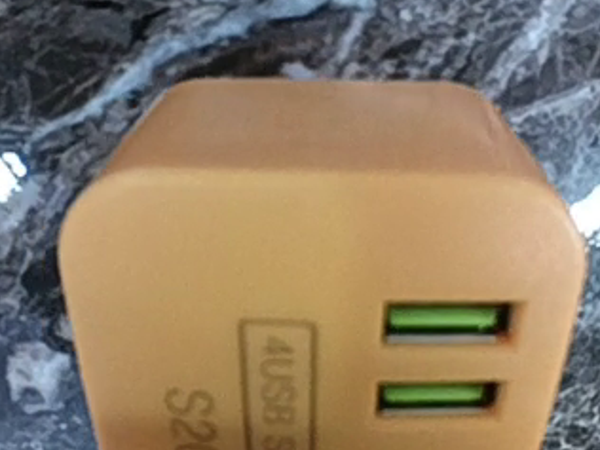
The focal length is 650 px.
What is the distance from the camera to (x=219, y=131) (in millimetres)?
62

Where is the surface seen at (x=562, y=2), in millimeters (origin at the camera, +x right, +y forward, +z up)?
(46, 102, 38)

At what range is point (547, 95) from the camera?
10.7 centimetres

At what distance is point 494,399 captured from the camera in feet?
0.209

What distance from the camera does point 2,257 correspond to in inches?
4.26

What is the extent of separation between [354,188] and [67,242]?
0.026m

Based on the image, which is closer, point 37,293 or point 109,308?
point 109,308

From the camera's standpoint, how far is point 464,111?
6.7cm

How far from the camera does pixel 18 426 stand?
0.120 metres

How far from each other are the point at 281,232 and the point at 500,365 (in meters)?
0.025

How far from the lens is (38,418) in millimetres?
120

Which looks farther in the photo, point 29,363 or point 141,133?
point 29,363

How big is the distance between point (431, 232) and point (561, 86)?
0.067m

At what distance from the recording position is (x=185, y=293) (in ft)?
0.190

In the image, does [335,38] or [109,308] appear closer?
[109,308]

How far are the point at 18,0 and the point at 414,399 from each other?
0.275 feet

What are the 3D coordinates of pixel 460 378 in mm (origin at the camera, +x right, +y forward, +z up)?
(16, 62, -15)

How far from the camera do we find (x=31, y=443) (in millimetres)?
122

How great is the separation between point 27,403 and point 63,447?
12mm

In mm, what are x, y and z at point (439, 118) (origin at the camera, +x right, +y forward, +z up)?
(14, 65, 11)
